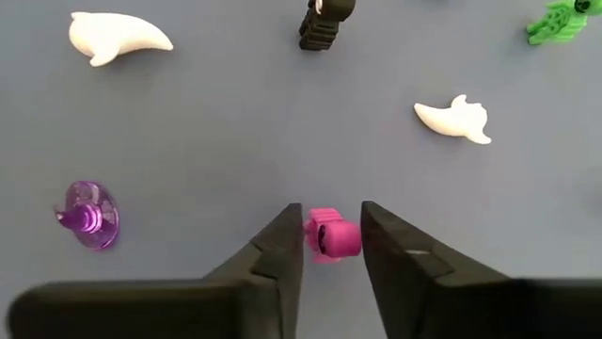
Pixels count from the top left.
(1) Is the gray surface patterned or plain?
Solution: Plain, with no obvious pattern.
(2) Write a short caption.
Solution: A dark two-fingered gripper reaches toward one of several small toys scattered on a gray surface.
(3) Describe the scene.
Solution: Small toy-like figures are spread over a plain gray surface, including two white ones shaped like sea animals, a shiny purple one, and black and green ones near the top edge. At the bottom, the dark fingers of a gripper are on either side of a bright pink piece.
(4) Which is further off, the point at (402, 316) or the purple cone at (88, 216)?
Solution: The purple cone at (88, 216).
